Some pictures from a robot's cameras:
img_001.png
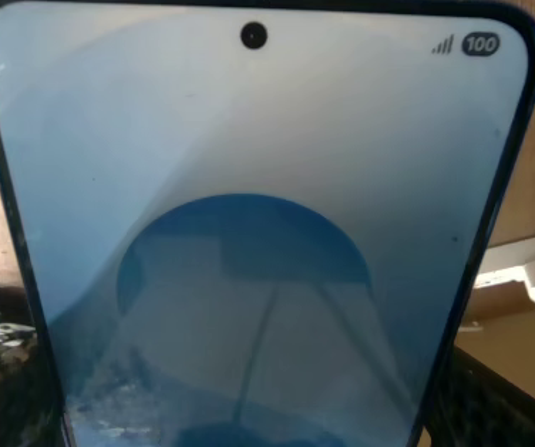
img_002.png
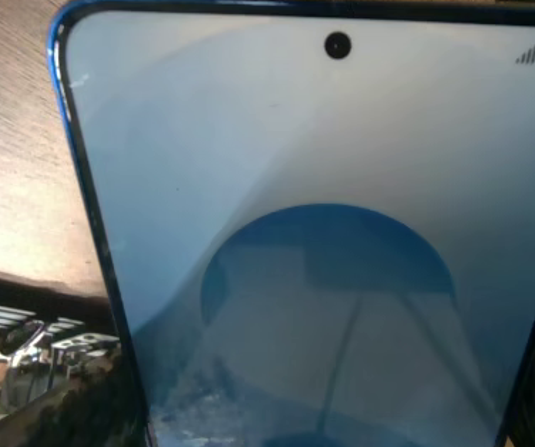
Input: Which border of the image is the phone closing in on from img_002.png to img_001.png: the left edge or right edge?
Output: left edge
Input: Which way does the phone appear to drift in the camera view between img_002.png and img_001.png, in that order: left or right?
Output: left
